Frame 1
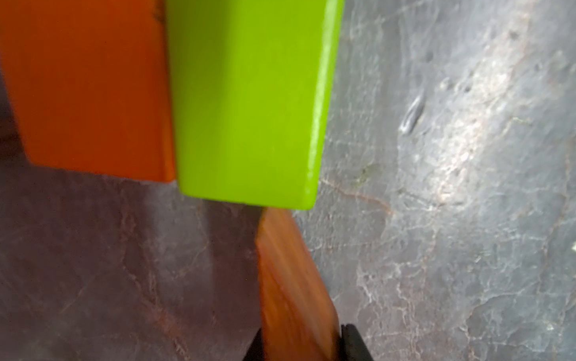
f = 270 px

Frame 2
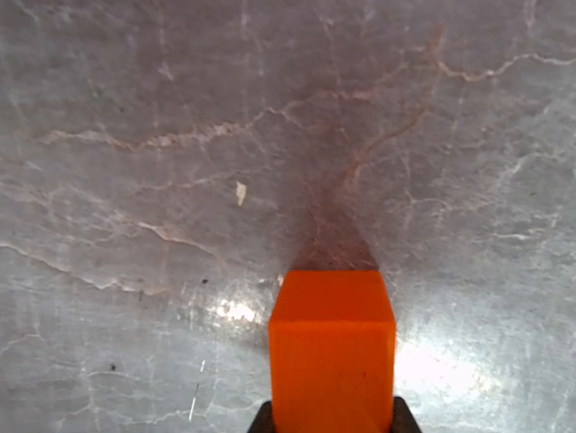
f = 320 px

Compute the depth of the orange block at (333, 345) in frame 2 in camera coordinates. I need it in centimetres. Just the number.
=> 7.3
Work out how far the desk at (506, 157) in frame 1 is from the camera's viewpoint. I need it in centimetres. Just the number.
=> 7.7
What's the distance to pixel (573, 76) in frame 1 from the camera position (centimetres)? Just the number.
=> 6.8
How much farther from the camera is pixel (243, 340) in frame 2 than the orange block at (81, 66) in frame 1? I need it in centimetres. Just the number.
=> 6.0
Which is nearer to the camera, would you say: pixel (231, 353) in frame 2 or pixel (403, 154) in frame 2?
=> pixel (403, 154) in frame 2
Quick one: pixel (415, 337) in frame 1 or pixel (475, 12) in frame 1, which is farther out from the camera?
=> pixel (415, 337) in frame 1
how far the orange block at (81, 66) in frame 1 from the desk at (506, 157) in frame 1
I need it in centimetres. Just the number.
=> 10.7
